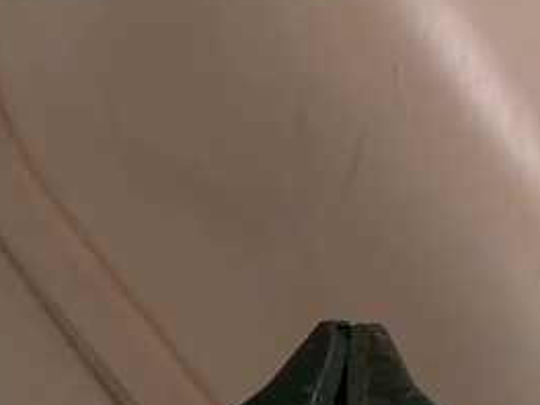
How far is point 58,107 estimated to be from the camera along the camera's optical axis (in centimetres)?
21.3

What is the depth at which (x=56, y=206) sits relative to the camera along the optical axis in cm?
22.0

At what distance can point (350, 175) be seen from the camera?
19.4 centimetres

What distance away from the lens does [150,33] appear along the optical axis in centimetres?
20.1

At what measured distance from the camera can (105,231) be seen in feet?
0.713

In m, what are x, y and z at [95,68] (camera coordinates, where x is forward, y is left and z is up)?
(0.207, 0.042, 0.033)

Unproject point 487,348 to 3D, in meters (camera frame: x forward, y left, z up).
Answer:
(0.195, -0.055, -0.037)

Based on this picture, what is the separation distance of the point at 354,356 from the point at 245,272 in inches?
3.48

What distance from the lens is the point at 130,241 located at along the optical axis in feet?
0.708

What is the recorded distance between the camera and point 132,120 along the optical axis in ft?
0.677

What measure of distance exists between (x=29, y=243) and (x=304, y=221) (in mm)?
75

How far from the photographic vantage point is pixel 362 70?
195mm

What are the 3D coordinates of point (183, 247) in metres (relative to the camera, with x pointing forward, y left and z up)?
(0.210, 0.021, -0.012)

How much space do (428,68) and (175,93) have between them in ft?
0.205

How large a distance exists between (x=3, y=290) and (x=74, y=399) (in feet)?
0.121

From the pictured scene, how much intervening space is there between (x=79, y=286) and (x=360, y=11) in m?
0.102

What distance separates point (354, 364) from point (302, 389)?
14mm

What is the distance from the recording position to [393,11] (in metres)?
0.200
